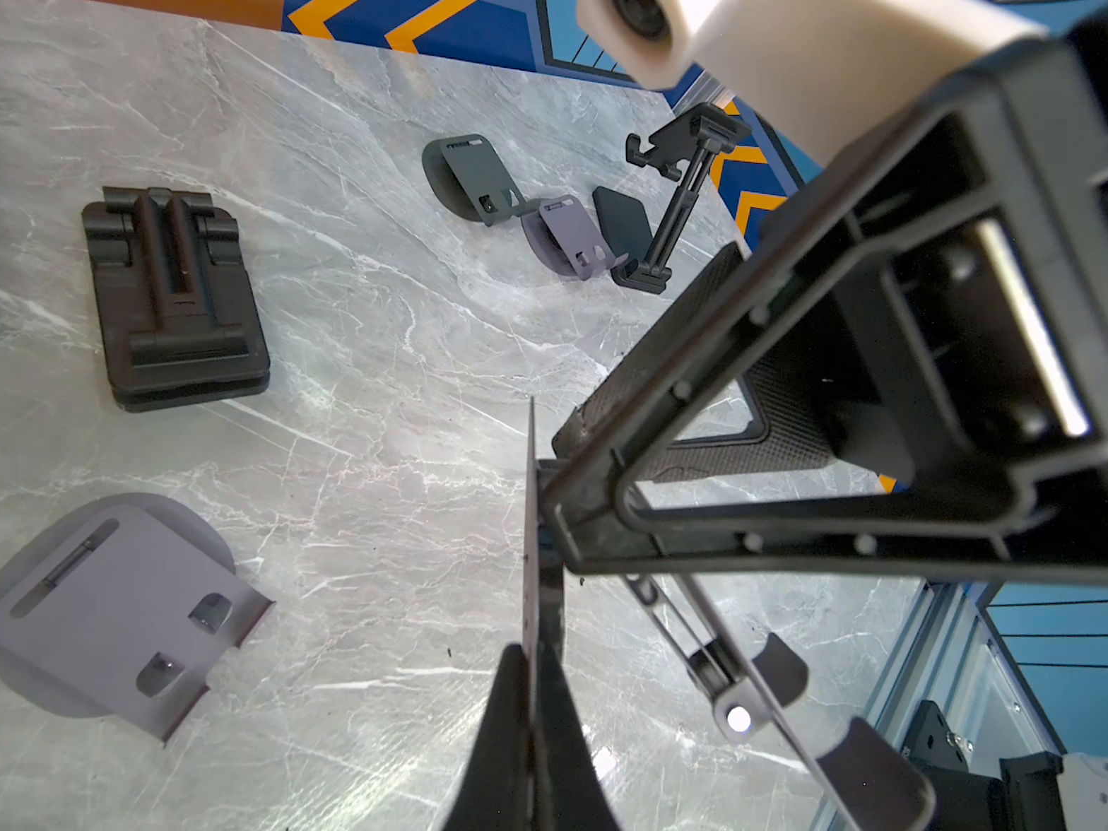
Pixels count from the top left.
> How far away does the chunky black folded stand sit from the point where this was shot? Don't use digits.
twenty-four centimetres
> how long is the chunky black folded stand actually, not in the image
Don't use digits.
eleven centimetres
